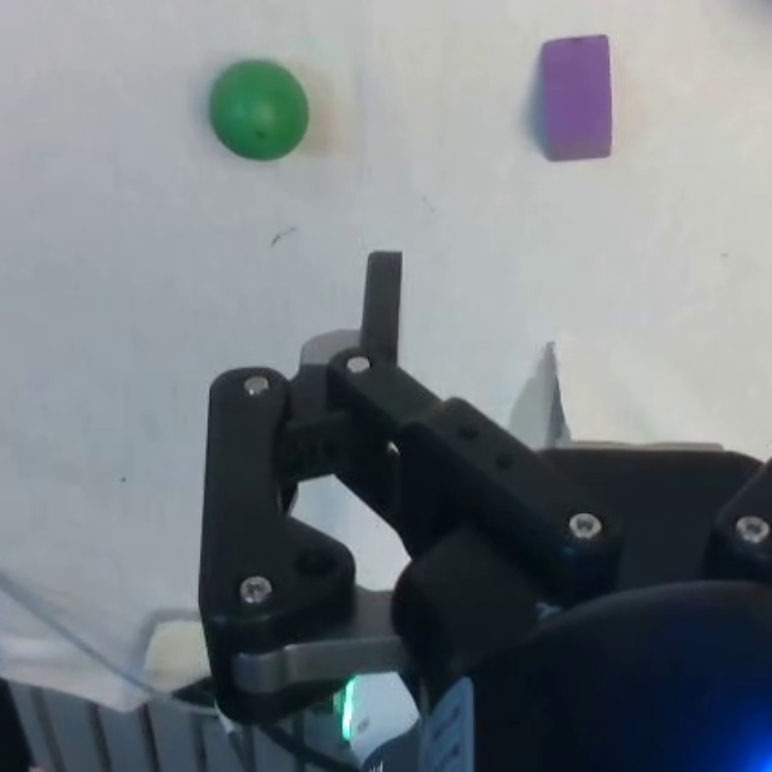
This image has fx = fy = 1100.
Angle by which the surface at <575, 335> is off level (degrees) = 0°
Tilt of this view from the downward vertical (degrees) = 40°
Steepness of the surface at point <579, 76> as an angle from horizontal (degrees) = 45°
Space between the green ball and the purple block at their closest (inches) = 4 inches
